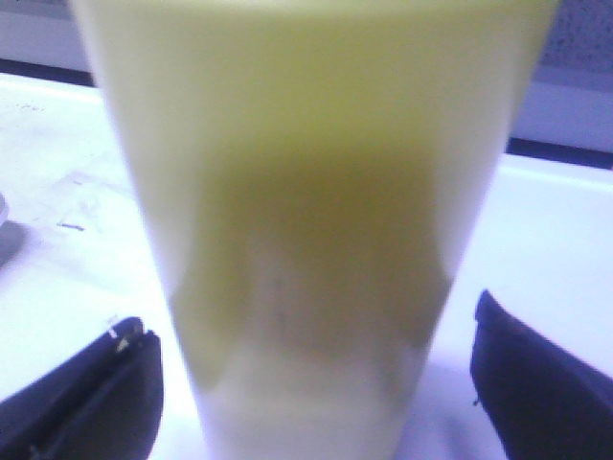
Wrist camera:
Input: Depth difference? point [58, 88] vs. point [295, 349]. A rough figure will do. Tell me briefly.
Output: By about 24 cm.
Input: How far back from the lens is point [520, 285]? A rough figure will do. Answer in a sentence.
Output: It's 21 cm away.
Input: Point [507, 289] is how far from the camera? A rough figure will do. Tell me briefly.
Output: Close to 21 cm.
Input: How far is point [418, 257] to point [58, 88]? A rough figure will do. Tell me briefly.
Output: Just about 33 cm.
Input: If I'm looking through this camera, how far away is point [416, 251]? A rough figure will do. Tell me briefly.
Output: 10 cm.
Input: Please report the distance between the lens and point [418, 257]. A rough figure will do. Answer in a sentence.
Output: I'd say 10 cm.
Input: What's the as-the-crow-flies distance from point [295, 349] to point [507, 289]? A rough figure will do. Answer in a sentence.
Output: My estimate is 14 cm.
